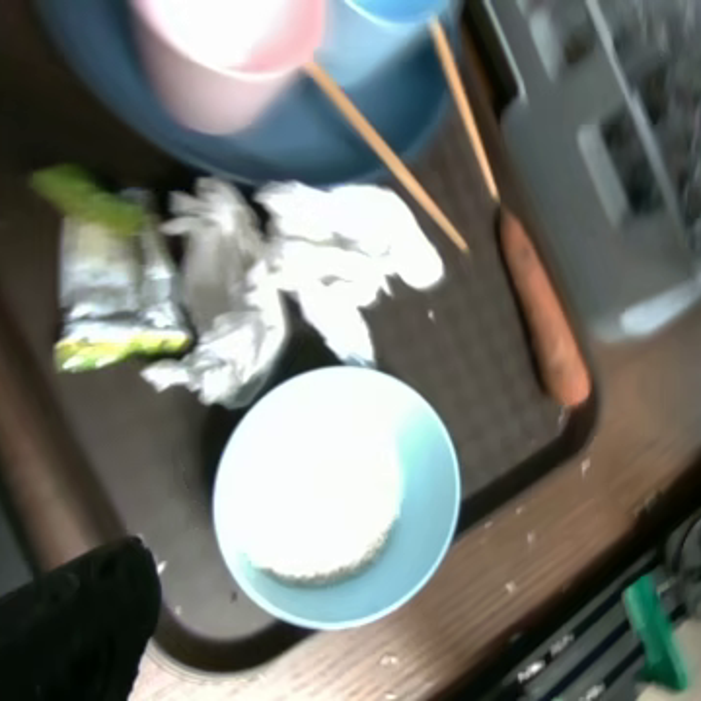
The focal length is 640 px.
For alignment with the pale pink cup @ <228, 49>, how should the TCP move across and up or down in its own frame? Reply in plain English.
It's 8.8 cm to the left and 7.0 cm up in the gripper's frame.
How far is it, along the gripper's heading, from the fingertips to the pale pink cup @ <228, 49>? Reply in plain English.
Close to 21.6 cm.
